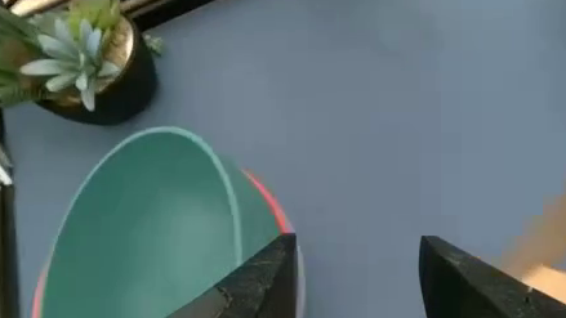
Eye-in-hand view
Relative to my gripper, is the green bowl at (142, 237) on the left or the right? left
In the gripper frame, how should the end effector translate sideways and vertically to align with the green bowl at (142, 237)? left by 121 mm and down by 71 mm
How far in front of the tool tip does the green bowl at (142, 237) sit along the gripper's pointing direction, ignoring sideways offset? about 139 mm
